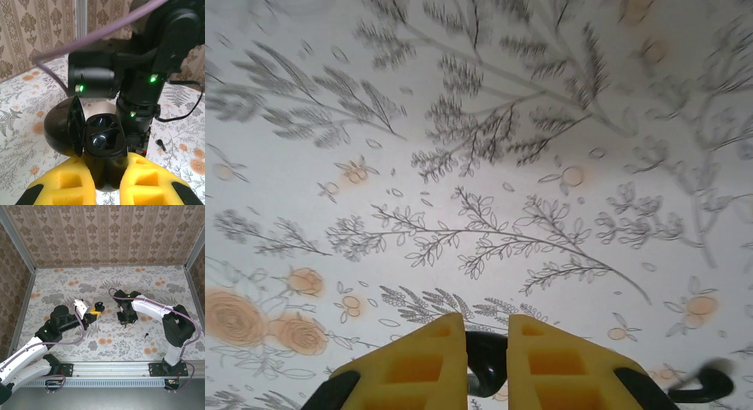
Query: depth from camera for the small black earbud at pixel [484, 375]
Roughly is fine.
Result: Approx. 9 cm.
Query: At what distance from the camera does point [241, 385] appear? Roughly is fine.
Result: Approx. 21 cm.
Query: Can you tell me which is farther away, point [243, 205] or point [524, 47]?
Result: Point [243, 205].
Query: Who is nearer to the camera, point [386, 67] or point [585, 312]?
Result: Point [386, 67].
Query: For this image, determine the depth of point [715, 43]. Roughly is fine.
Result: Approx. 12 cm.
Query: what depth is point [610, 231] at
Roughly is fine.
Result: Approx. 15 cm.
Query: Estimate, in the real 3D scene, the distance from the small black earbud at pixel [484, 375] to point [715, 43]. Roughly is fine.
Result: Approx. 14 cm.
